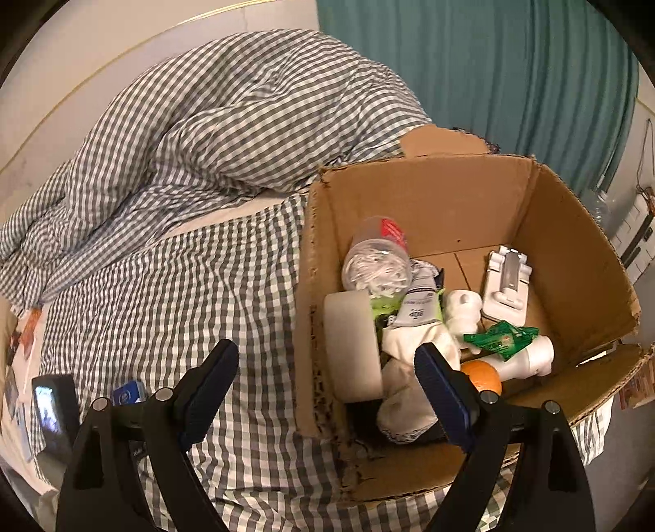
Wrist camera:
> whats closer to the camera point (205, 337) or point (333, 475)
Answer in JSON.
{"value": "point (333, 475)"}
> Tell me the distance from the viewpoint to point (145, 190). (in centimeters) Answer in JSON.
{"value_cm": 40.6}
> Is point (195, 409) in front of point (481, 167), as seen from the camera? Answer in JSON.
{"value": true}
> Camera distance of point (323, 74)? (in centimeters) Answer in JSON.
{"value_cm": 34.9}
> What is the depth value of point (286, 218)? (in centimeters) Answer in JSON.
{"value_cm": 39.8}
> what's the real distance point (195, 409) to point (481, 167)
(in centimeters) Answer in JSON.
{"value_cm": 31.4}
